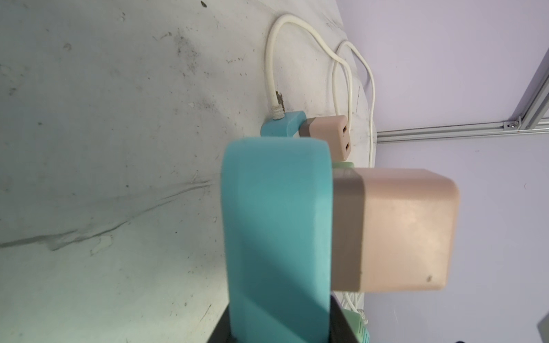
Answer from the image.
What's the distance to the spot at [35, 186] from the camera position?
About 105 millimeters
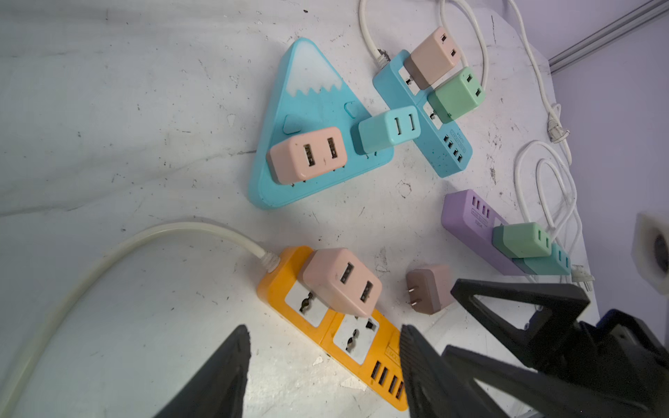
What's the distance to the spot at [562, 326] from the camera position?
About 165 millimeters
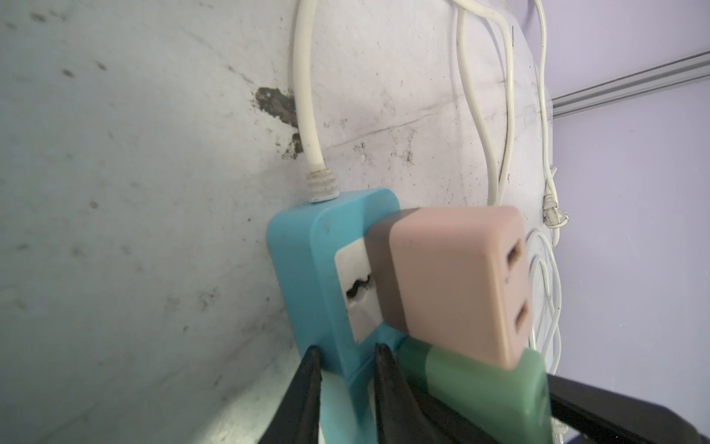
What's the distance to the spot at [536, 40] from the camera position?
About 399 millimeters
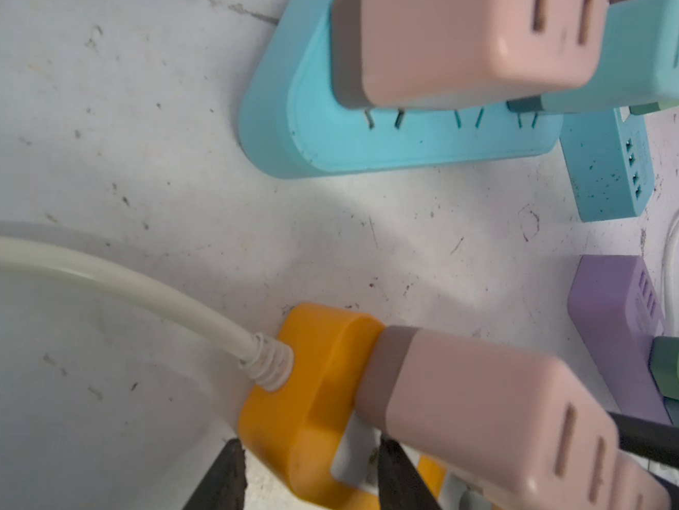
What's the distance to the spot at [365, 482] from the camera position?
About 95 millimeters
